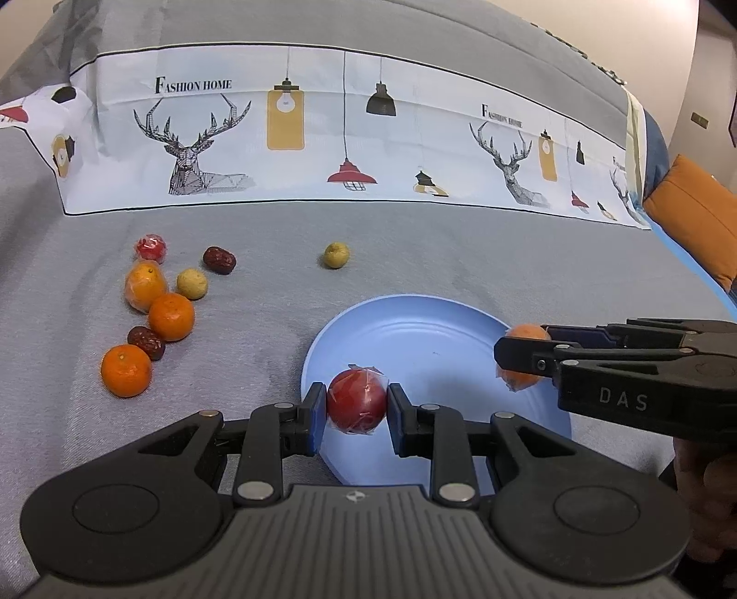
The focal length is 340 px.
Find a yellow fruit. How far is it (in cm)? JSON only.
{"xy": [190, 281], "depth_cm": 26.3}
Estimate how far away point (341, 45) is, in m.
0.46
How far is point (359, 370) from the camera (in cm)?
14.6
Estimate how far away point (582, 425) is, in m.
0.24
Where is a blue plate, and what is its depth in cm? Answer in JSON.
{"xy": [433, 346], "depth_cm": 27.7}
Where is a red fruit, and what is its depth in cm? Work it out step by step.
Pixel: (357, 394)
Opposite edges: (356, 368), (356, 432)
Apparent size = 432 - 368 = 64 px
Real size: about 2.7 cm
Depth = focal length * real size / apparent size = 340 * 2.7 / 64 = 14.3 cm
